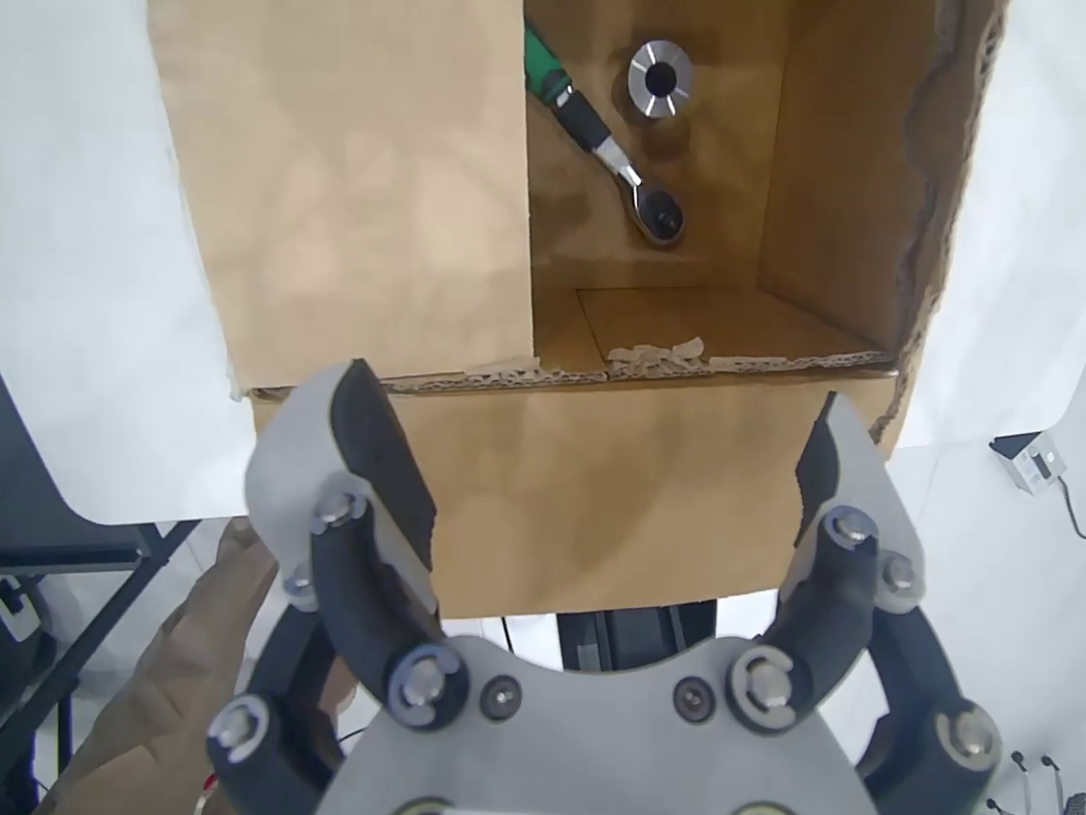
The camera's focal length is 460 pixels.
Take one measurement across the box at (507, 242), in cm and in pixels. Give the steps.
Physical span ≈ 31.2 cm
Endpoints: (200, 242), (948, 242)
Apparent span = 948 - 200 = 748 px
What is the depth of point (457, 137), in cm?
17.0
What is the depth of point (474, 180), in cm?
17.8
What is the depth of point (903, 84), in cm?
21.7
